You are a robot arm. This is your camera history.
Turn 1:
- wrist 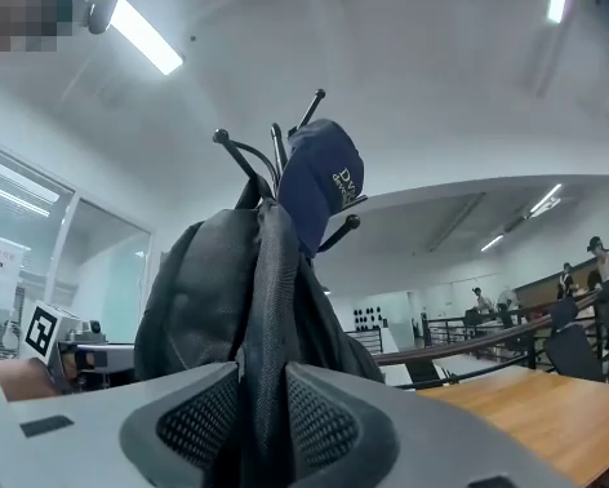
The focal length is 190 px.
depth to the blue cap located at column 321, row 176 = 0.25 meters
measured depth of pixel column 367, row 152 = 1.88 meters
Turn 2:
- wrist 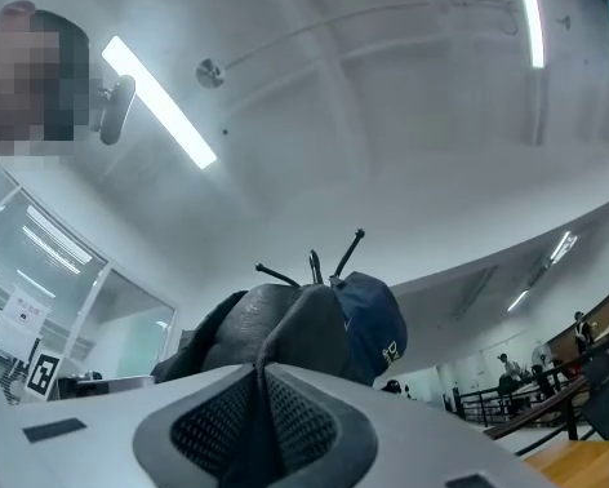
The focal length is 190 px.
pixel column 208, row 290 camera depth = 2.21 meters
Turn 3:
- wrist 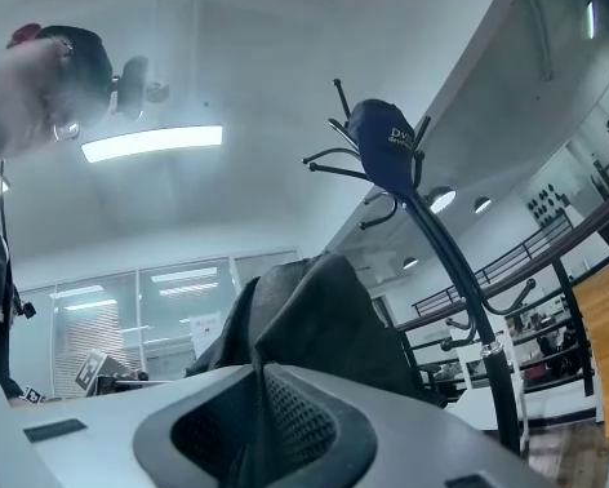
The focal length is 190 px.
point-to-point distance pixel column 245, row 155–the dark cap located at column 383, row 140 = 2.38 meters
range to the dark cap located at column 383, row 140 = 0.36 meters
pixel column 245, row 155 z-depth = 2.36 meters
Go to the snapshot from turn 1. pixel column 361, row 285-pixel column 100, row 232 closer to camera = pixel column 100, row 232
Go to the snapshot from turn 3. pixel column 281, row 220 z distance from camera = 2.93 meters
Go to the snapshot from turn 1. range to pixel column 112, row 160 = 1.40 meters
